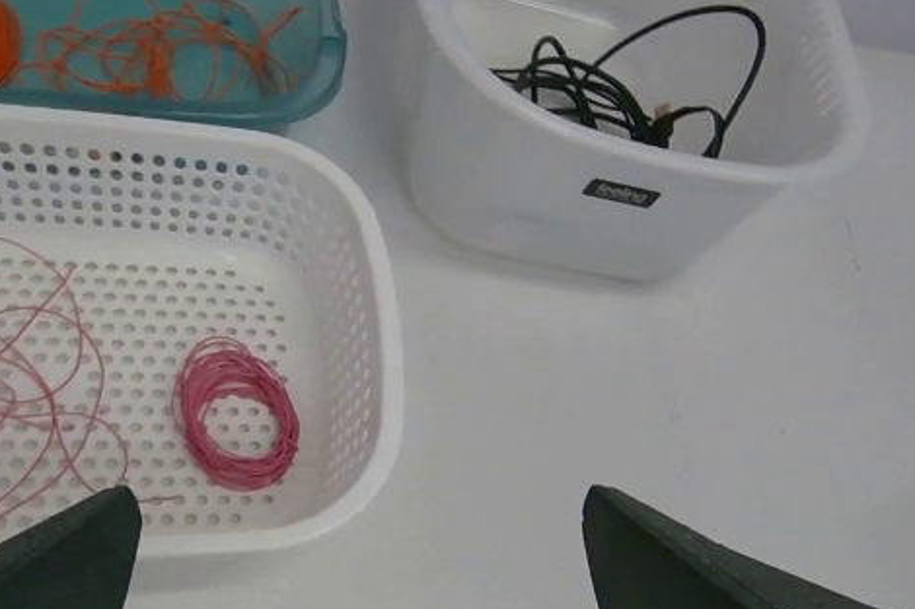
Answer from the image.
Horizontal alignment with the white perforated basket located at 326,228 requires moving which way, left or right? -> Left.
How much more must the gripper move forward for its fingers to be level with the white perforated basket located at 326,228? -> 283 millimetres.
